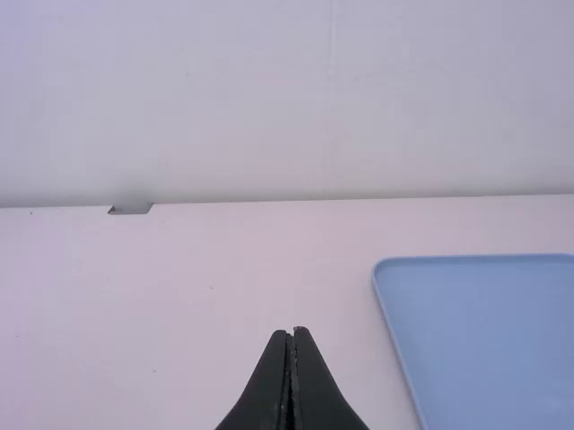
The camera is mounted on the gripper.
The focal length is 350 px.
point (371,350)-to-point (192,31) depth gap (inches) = 6
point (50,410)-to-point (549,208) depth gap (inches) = 10
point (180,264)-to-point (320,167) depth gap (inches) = 6
